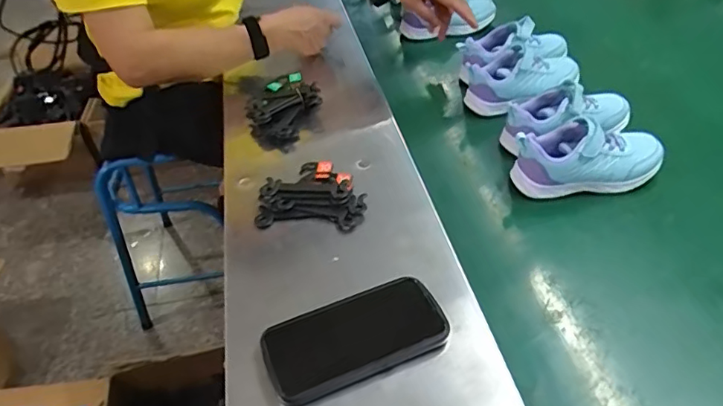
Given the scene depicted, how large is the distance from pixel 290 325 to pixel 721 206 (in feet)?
1.613

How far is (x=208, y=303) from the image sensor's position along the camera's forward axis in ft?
4.545

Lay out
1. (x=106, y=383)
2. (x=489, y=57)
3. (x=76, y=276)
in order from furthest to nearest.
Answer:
(x=76, y=276), (x=106, y=383), (x=489, y=57)

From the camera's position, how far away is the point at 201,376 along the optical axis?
1.059 metres

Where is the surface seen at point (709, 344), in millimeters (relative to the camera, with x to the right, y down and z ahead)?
(319, 130, 497)

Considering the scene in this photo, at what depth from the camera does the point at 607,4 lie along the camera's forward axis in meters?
1.260

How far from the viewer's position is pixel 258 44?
0.808 metres

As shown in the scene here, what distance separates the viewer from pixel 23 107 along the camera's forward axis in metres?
1.696

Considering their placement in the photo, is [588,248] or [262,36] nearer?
[588,248]

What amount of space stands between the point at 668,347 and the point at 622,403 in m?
0.081

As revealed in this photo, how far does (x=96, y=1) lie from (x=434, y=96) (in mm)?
532

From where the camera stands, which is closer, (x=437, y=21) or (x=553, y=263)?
(x=553, y=263)

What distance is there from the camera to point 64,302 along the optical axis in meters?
1.426

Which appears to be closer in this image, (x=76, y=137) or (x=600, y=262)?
(x=600, y=262)

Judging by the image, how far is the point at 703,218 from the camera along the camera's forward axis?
0.600m

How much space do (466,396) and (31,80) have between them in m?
2.011

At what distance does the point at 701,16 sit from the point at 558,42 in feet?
1.831

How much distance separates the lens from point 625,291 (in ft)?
1.804

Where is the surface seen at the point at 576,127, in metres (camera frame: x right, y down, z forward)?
(0.259, -0.091, 0.654)

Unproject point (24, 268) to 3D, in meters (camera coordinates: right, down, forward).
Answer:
(-0.942, 0.182, 1.502)

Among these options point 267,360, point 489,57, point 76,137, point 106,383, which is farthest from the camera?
point 76,137

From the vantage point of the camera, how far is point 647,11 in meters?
1.238

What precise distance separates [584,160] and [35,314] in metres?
1.392
